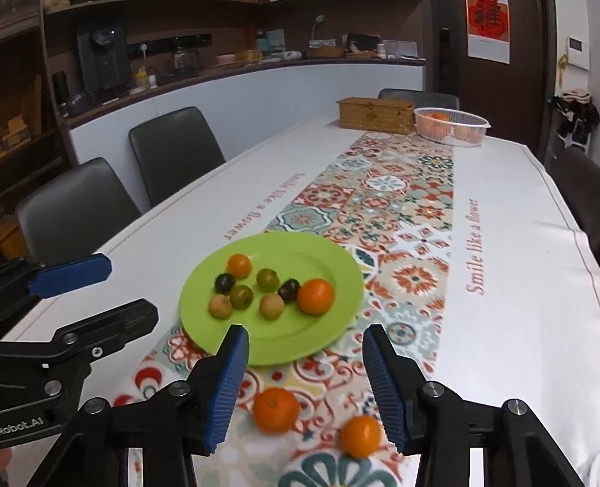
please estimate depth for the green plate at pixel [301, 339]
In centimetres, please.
around 29 centimetres
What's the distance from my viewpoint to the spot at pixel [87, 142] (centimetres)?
around 80 centimetres
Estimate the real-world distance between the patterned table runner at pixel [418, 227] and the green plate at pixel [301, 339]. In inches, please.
around 11 inches
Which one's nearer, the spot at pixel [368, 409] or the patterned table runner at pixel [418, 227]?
the spot at pixel [368, 409]
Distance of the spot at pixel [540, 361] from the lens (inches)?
around 9 inches
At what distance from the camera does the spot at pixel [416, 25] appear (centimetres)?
around 152 centimetres
